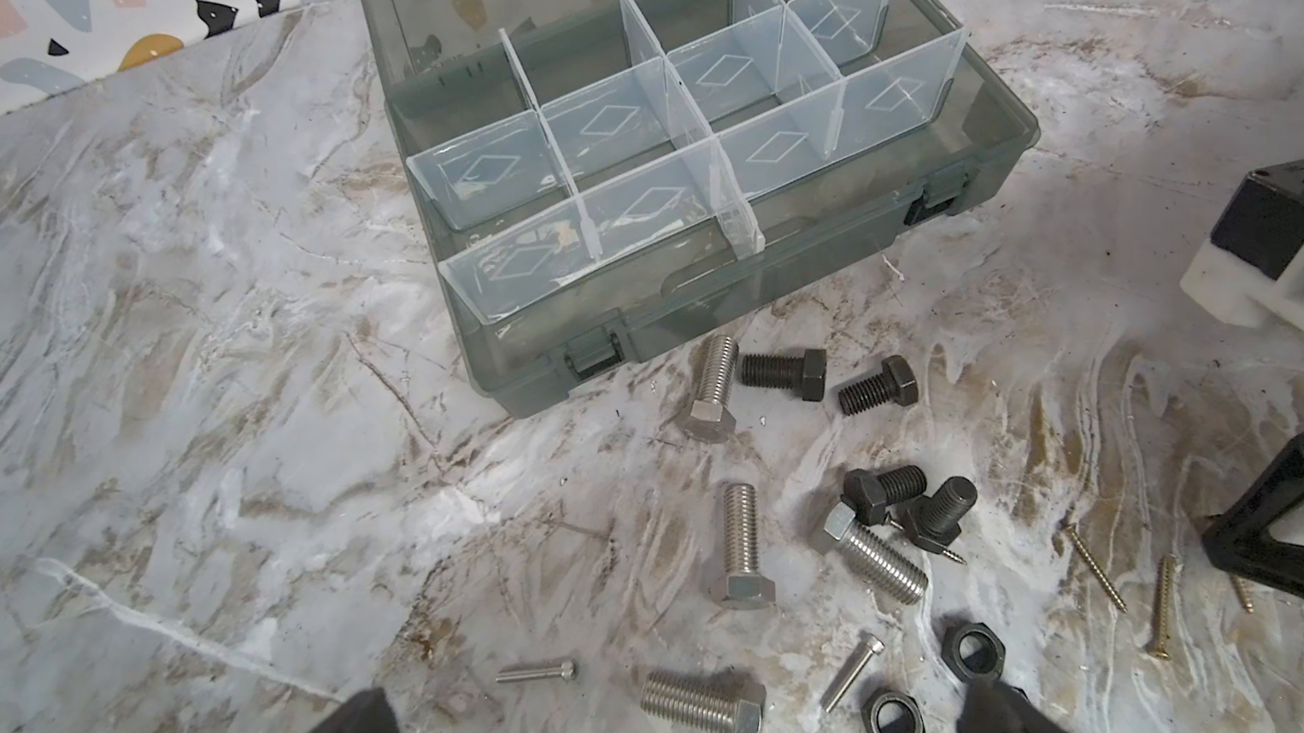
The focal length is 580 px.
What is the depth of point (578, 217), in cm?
28.5
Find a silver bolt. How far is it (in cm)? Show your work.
Pixel: (872, 644)
Edges: (820, 705), (876, 638)
Apparent size = √((876 − 820)² + (705 − 638)²) = 87 px
True size ≈ 3.5 cm
Depth = focal length × true size / apparent size = 580 × 3.5 / 87 = 23.3 cm
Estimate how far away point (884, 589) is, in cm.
25.7
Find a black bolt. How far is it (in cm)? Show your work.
Pixel: (884, 388)
Edges: (839, 390), (916, 378)
Apparent size = √((916 − 839)² + (390 − 378)²) = 78 px
True size ≈ 3.5 cm
Depth = focal length × true size / apparent size = 580 × 3.5 / 78 = 26.0 cm
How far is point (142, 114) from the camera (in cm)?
40.9
